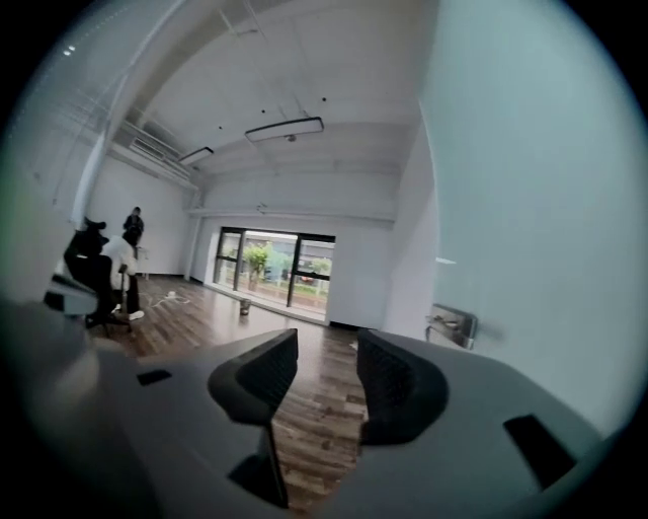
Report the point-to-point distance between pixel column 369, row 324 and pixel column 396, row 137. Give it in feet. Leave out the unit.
10.6
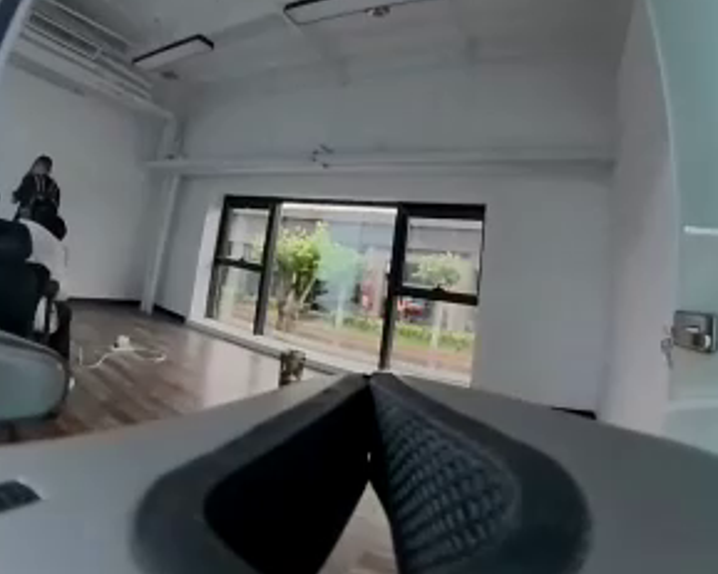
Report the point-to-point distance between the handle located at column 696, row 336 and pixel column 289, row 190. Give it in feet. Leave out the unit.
13.6
